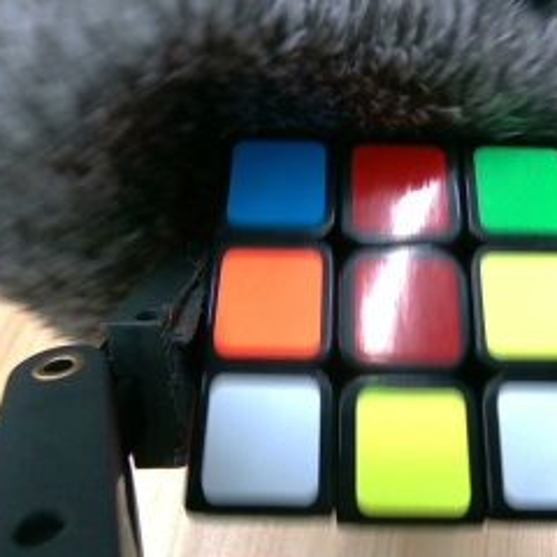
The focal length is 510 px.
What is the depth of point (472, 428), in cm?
7.4
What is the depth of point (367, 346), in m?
0.079
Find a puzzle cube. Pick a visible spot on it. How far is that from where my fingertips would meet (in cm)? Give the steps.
Where the fingertips would meet: pixel (395, 287), depth ≈ 11.2 cm
Puzzle cube: pixel (400, 323), depth ≈ 8.0 cm
Forward = object depth - fingertip depth = 8.0 - 11.2 = -3.2 cm
Right of the fingertips ≈ -0.2 cm
Down from the fingertips ≈ 0.5 cm
Distance = √(forward² + right² + down²) = √((-3.2)² + (-0.2)² + 0.5²) = 3.2 cm
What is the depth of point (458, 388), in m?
0.076
